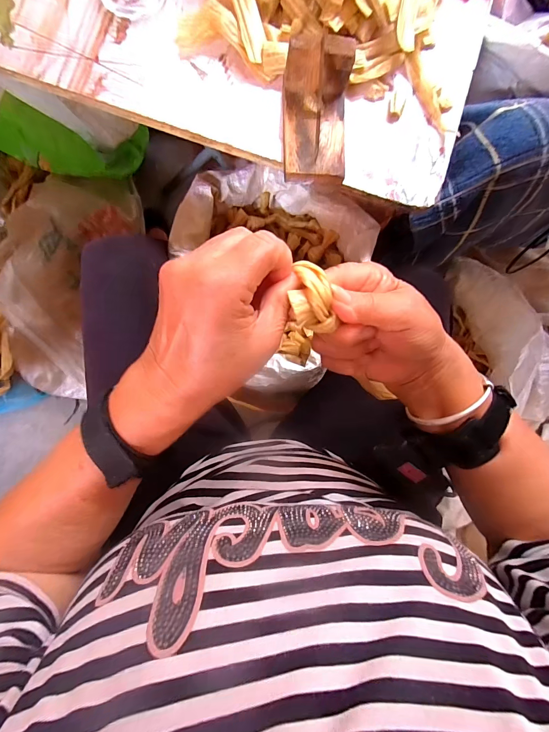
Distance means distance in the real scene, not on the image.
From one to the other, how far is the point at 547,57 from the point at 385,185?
0.876 feet

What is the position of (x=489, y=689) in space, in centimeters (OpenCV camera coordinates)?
(9.3, 14.0, 14.3)

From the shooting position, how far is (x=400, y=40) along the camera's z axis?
337 mm

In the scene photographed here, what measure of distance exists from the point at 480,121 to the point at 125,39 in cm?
40.5

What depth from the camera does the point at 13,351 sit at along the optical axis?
683 millimetres

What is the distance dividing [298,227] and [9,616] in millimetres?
514

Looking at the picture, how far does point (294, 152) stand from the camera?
0.328 metres

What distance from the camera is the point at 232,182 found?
1.509 ft

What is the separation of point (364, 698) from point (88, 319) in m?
0.384

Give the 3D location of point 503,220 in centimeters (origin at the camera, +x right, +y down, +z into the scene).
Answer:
(32.0, -20.4, 46.3)

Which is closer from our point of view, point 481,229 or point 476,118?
point 476,118

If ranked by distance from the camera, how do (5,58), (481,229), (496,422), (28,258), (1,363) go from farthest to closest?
(1,363) > (28,258) > (481,229) > (5,58) > (496,422)

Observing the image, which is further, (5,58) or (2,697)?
(5,58)

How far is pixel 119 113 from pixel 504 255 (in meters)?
0.750

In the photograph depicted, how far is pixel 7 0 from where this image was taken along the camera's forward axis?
330 millimetres

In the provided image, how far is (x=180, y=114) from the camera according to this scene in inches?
13.37

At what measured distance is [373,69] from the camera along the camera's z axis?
0.350 m

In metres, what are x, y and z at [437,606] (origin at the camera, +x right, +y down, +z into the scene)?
(0.084, 0.124, 0.171)

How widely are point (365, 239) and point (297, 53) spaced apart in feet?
0.631

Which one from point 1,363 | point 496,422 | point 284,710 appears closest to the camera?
point 284,710

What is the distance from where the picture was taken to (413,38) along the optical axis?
0.337 metres

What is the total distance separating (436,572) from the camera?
0.188 m

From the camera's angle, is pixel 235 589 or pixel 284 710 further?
pixel 235 589
